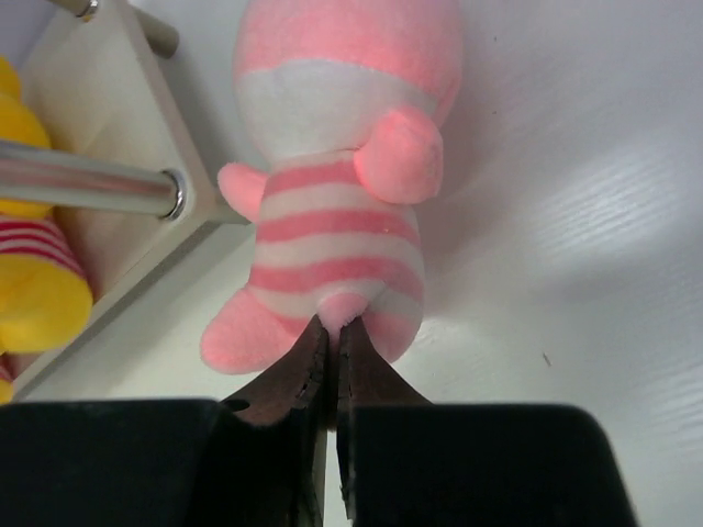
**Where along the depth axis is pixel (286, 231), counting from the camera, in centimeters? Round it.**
15 centimeters

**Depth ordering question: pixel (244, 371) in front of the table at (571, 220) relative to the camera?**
yes

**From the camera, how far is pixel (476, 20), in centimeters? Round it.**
23 centimeters

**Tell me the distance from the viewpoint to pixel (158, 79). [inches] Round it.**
10 inches

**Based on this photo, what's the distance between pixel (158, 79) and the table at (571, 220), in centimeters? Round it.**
25 centimeters

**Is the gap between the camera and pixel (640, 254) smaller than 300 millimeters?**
yes

